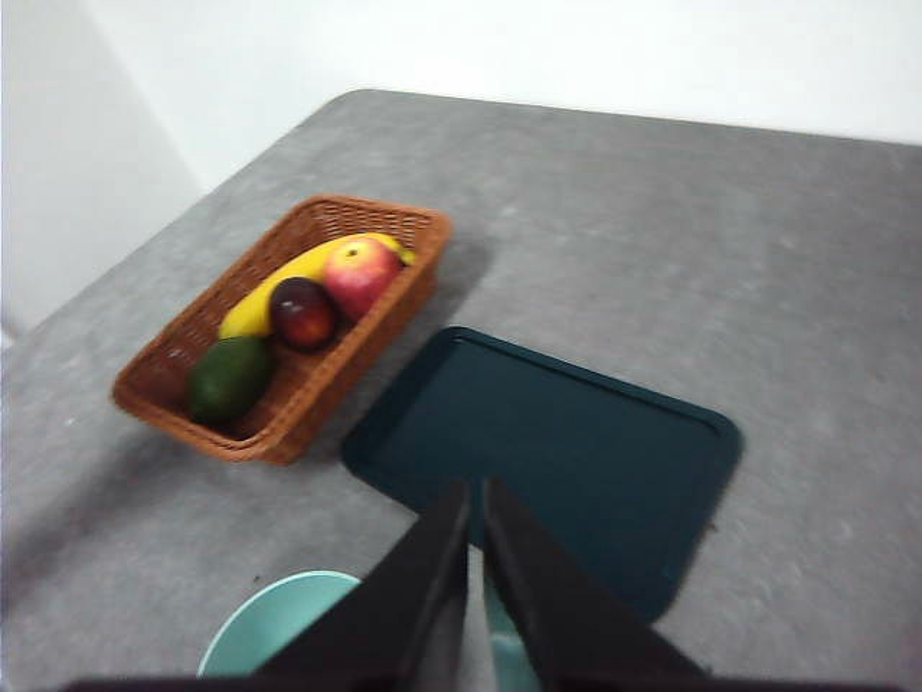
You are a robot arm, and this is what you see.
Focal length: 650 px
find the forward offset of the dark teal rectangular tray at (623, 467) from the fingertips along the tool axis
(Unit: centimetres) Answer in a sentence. To be level with the dark teal rectangular tray at (623, 467), the gripper must still advance 29.0 centimetres.
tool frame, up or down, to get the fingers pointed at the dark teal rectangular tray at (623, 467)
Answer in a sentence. In the gripper's frame, the vertical direction toward the dark teal rectangular tray at (623, 467) is down.
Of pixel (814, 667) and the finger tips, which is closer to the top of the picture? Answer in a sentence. The finger tips are closer to the top edge than pixel (814, 667).
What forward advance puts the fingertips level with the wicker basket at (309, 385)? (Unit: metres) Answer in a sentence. Depth-wise, along the approach, the wicker basket at (309, 385) lies in front of the fingers by 0.351 metres.
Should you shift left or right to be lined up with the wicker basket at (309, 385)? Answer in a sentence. From the hand's current position, the wicker basket at (309, 385) is to the left.
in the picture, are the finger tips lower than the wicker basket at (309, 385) Yes.
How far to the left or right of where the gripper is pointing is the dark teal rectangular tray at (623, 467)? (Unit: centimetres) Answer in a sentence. I need to move sideways to line up with the dark teal rectangular tray at (623, 467), and the move is 10.6 centimetres to the right.
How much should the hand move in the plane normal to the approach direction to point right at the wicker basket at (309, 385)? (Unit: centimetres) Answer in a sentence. The sideways and vertical offset from the gripper's axis to the wicker basket at (309, 385) is 12.6 centimetres to the left and 13.9 centimetres down.
